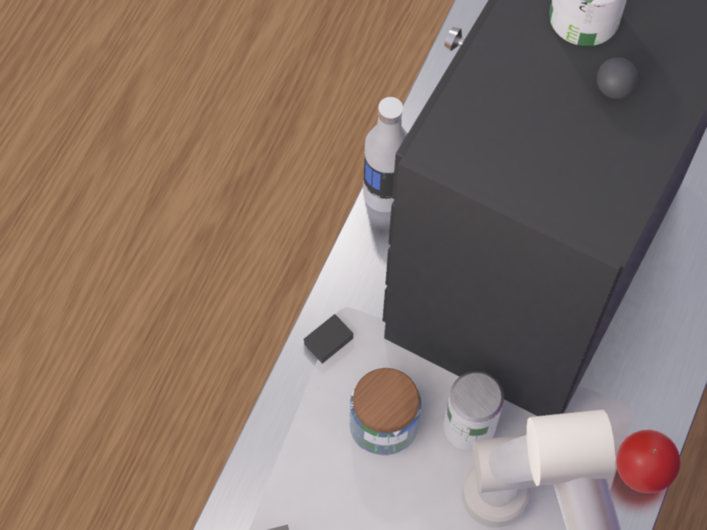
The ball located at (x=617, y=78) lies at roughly 1.61 m from the camera.
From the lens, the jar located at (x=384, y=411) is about 1.91 m away.
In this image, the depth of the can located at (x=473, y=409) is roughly 1.89 m.
